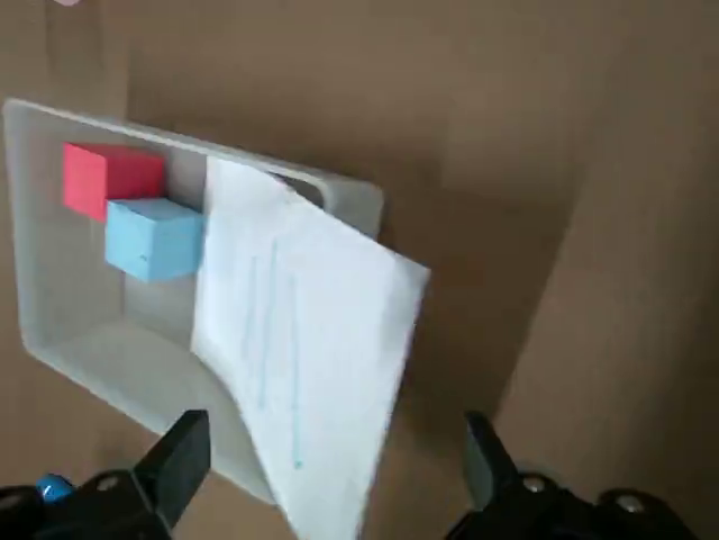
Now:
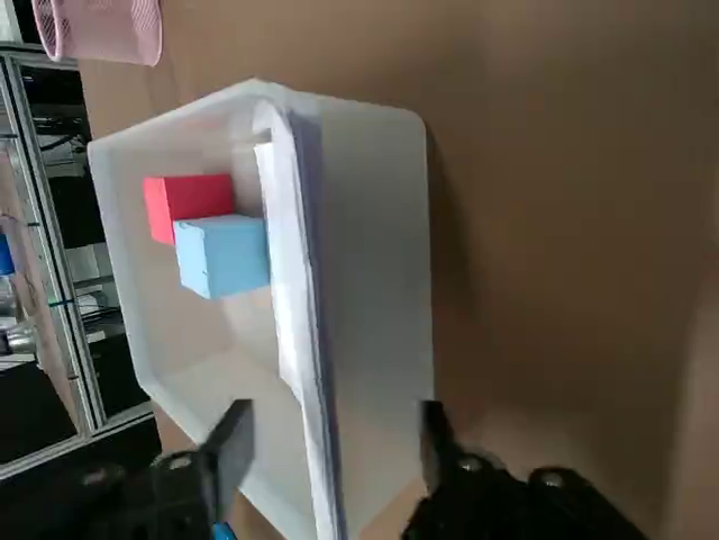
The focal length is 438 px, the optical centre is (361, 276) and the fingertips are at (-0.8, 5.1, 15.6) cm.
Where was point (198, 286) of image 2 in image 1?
[131, 268]
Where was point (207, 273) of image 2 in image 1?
[147, 260]
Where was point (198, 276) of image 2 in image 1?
[133, 259]
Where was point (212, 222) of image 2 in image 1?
[153, 209]
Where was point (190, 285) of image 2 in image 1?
[119, 264]
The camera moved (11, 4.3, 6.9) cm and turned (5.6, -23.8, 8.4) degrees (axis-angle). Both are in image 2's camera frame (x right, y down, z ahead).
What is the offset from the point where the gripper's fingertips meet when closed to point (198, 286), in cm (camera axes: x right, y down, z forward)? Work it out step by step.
Match in image 1: (131, 268)
Lens distortion: small
Without the rotation = (131, 268) rotated by (-5.6, 23.8, -8.4) degrees = (334, 327)
Shift in x = 334 − 198 = 136 px
Pixels from centre = 334 − 361 = -27 px
Depth = (focal length × move right − pixels from centre × move ahead) ÷ shift = (438 × 11 − (-27) × 6.9) ÷ 136 = (4818 − (-186.3)) ÷ 136 = 5004.3 ÷ 136 = 36.8 cm
Right of the camera = (x − centre x) × depth ÷ focal length = (198 − 361) × 36.8 ÷ 438 = -13.7 cm
Down from the camera = (y − centre y) × depth ÷ focal length = (286 − 276) × 36.8 ÷ 438 = 0.8 cm
Offset = (right, down, depth) − fingertips = (-13.7, 0.8, 36.8) − (-0.8, 5.1, 15.6) = (-12.9, -4.3, 21.2) cm
Between the fingers? no
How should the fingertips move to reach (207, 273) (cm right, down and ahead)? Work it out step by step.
Match in image 1: (147, 260)
Lens distortion: small
Without the rotation = (147, 260) rotated by (-5.6, 23.8, -8.4) degrees = (346, 319)
Shift in x = 346 − 207 = 139 px
Pixels from centre = 346 − 361 = -15 px
Depth = (focal length × move right − pixels from centre × move ahead) ÷ shift = (438 × 11 − (-15) × 6.9) ÷ 139 = (4818 − (-103.5)) ÷ 139 = 4921.5 ÷ 139 = 35.4 cm
Right of the camera = (x − centre x) × depth ÷ focal length = (207 − 361) × 35.4 ÷ 438 = -12.4 cm
Down from the camera = (y − centre y) × depth ÷ focal length = (273 − 276) × 35.4 ÷ 438 = -0.2 cm
Offset = (right, down, depth) − fingertips = (-12.4, -0.2, 35.4) − (-0.8, 5.1, 15.6) = (-11.6, -5.3, 19.8) cm
Between the fingers? no
